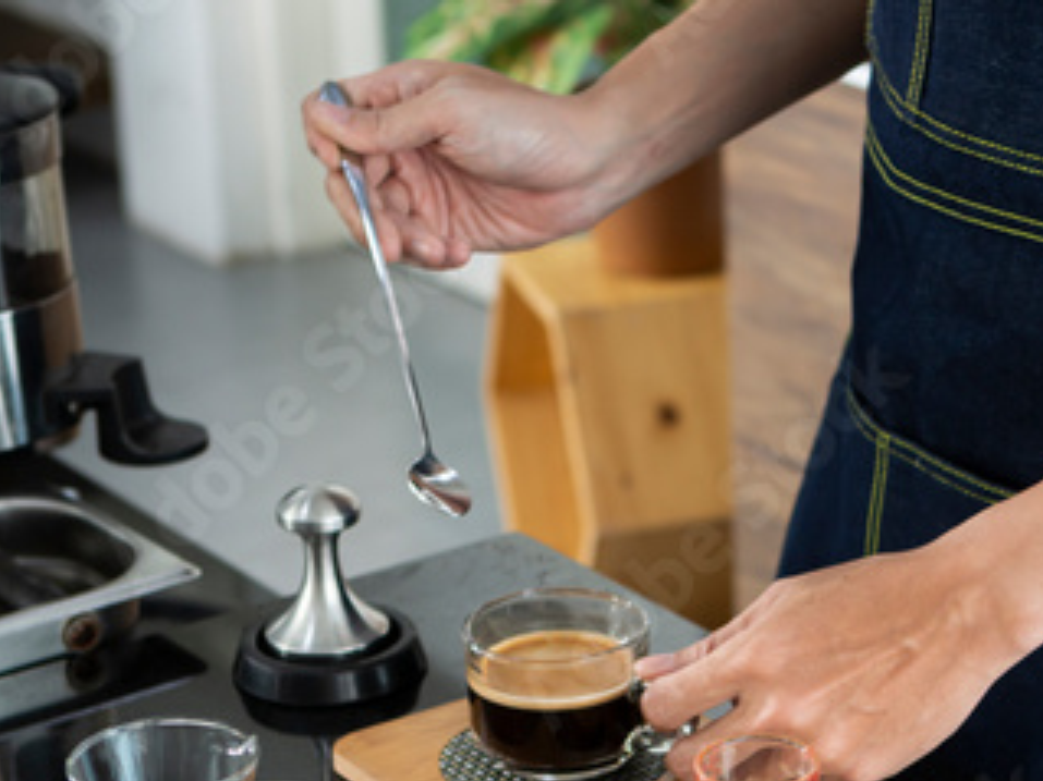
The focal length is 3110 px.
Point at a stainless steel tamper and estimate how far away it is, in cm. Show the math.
Position in the image: (325, 622)
Endpoints: (312, 485), (335, 704)
Apparent size = sqrt((335 - 312)^2 + (704 - 485)^2) = 220 px
True size: about 9.8 cm
Depth = focal length * true size / apparent size = 3110 * 9.8 / 220 = 138.5 cm
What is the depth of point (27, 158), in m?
1.573
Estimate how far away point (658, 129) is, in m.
1.546
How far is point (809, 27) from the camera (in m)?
1.562
